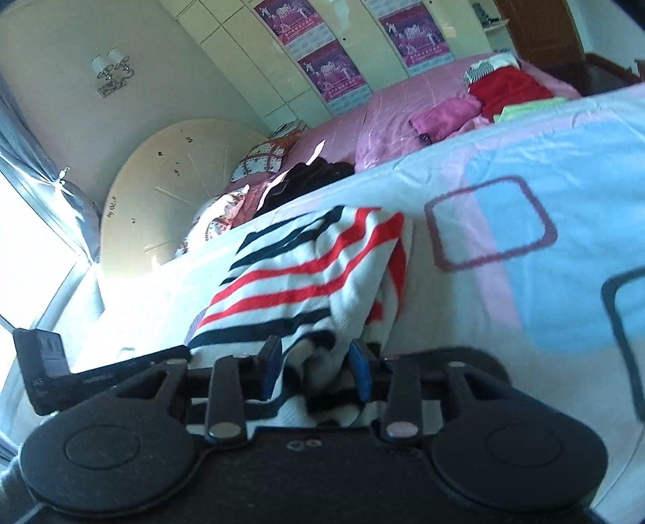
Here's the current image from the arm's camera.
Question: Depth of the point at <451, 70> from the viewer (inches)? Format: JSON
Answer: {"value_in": 48.2}

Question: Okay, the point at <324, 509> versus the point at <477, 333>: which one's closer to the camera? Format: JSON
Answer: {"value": "point at <324, 509>"}

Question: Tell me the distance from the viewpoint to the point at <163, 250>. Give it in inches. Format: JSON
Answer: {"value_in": 57.4}

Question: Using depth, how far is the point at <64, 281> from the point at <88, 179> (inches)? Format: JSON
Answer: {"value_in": 21.5}

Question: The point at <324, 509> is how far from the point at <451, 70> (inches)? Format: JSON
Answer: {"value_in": 70.9}

